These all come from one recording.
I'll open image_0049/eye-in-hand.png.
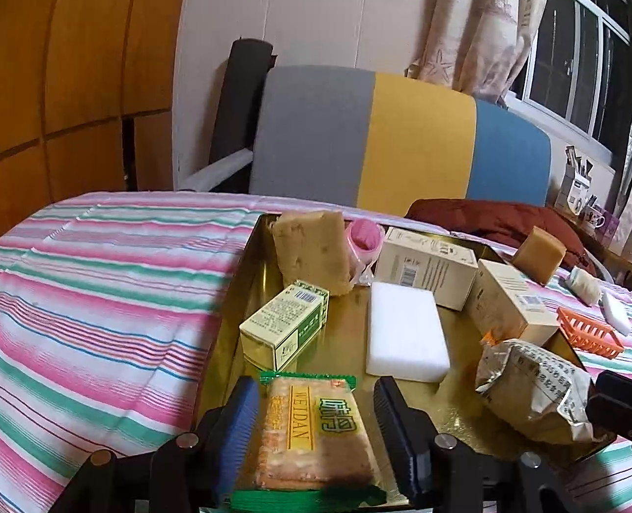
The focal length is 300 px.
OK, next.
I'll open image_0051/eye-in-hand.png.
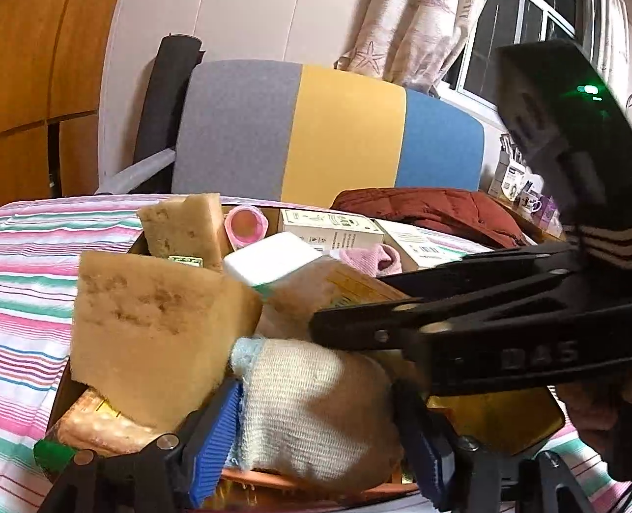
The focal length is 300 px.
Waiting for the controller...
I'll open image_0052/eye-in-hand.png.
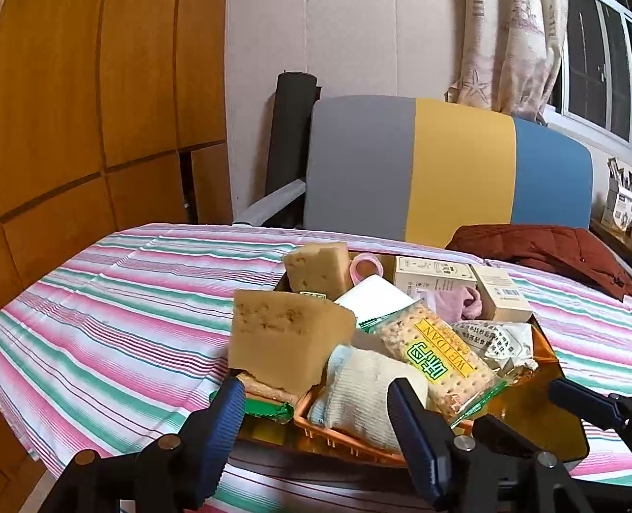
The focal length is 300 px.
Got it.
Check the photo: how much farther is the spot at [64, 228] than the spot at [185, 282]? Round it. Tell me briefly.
18 cm more distance.
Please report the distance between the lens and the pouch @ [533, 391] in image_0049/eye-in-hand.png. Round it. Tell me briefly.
About 13 cm from the camera.
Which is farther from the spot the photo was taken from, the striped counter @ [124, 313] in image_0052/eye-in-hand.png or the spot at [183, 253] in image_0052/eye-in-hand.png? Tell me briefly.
The spot at [183, 253] in image_0052/eye-in-hand.png is deeper.
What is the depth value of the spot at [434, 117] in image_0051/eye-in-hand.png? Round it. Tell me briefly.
It's 99 cm away.
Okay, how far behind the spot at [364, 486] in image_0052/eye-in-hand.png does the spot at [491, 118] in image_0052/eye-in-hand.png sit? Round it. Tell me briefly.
Estimated 73 cm.
